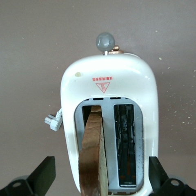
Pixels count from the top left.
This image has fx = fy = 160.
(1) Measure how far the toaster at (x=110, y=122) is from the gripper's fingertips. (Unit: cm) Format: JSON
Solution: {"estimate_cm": 5.9}
